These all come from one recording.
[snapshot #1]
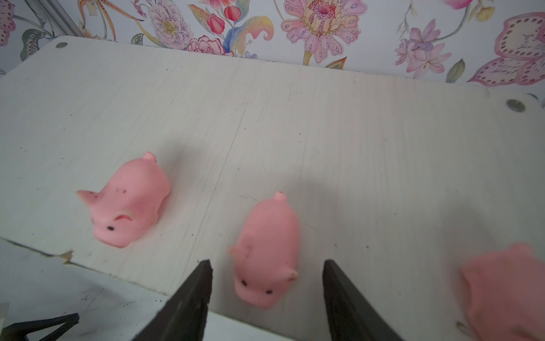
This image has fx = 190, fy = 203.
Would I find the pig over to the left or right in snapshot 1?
Left.
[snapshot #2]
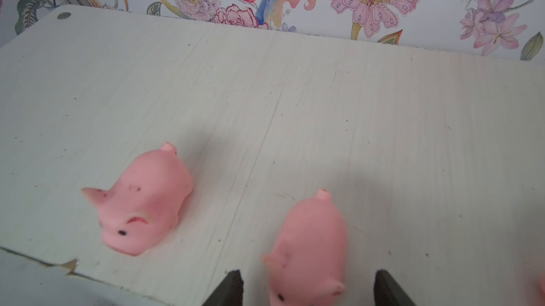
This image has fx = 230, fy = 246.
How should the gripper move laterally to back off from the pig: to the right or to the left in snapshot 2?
Right.
